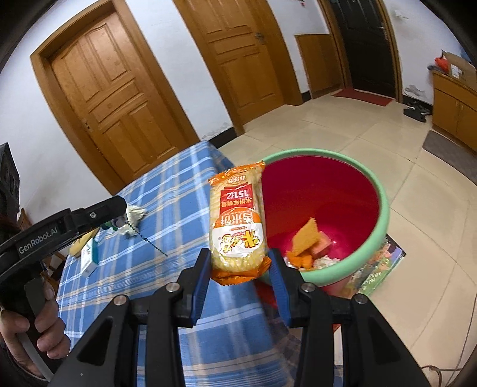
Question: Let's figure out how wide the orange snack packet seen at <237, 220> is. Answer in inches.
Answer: 1.5 inches

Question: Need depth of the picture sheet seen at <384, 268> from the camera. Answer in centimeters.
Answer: 32.8 centimeters

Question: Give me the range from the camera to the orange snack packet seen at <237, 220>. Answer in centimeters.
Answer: 12.6 centimeters

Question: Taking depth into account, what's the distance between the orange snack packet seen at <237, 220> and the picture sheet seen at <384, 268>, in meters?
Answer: 0.439 meters

